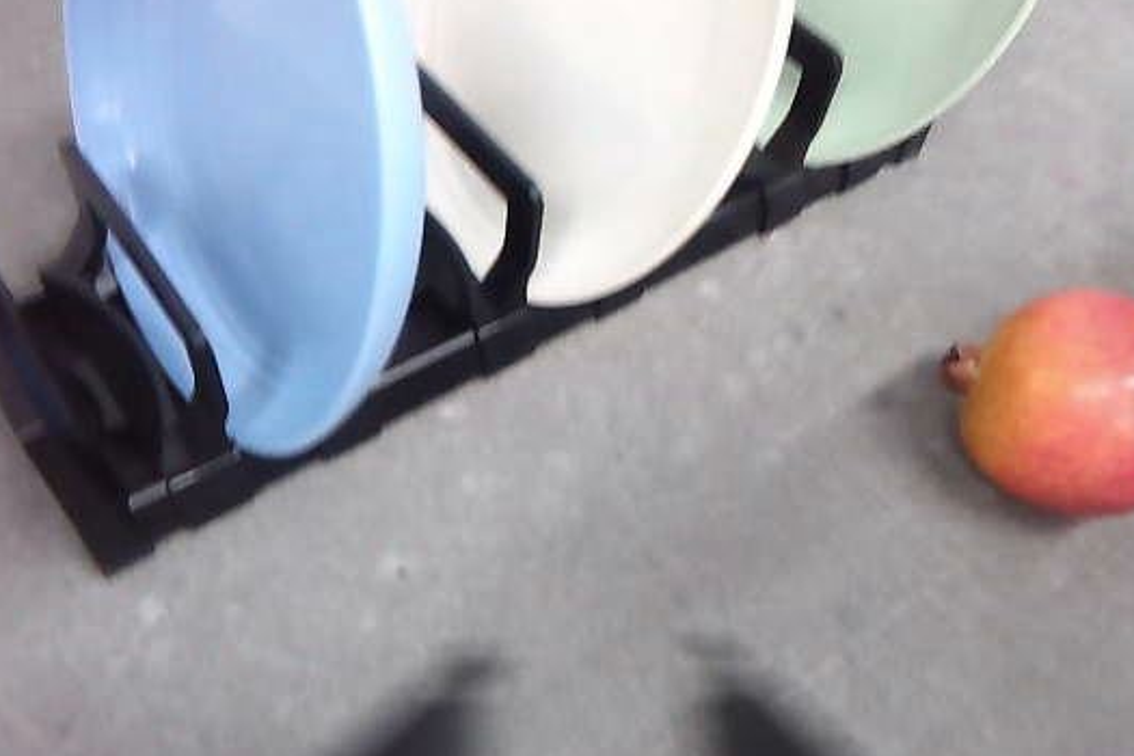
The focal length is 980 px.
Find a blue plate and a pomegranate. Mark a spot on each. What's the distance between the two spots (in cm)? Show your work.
Blue plate: pixel (247, 102), depth ≈ 32.5 cm
Pomegranate: pixel (1081, 409), depth ≈ 32.9 cm
Gap in the image plane ≈ 29.5 cm
Depth gap = 32.9 - 32.5 = 0.4 cm
Total distance = sqrt(gap in the image plane^2 + depth gap^2) = sqrt(29.5^2 + 0.4^2) = 29.5 cm
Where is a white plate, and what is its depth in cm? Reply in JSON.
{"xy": [616, 46], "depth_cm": 36.6}
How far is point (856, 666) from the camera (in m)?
0.331
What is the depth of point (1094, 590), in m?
0.356
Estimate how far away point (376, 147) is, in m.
0.246
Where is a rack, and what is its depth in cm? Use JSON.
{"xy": [141, 463], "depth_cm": 32.5}
